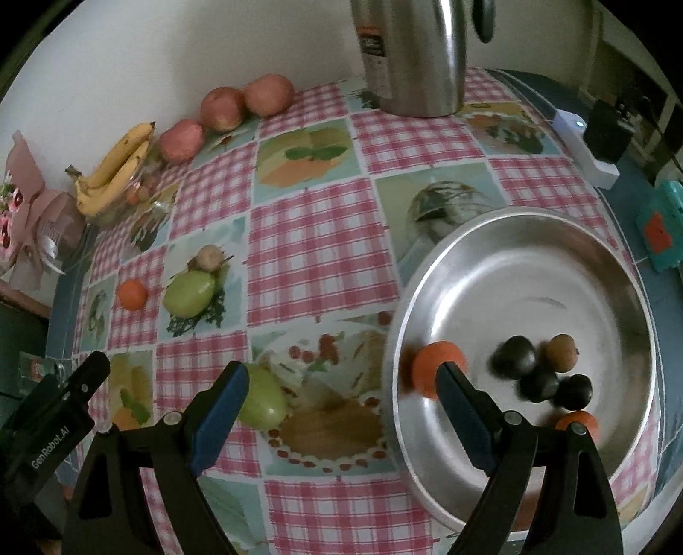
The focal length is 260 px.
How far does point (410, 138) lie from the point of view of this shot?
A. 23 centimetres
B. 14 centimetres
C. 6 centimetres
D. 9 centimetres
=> A. 23 centimetres
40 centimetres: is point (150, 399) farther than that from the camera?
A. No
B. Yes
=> A. No
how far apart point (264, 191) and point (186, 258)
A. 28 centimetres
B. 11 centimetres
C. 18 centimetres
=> B. 11 centimetres
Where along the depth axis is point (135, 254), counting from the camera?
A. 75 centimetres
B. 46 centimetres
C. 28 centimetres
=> C. 28 centimetres
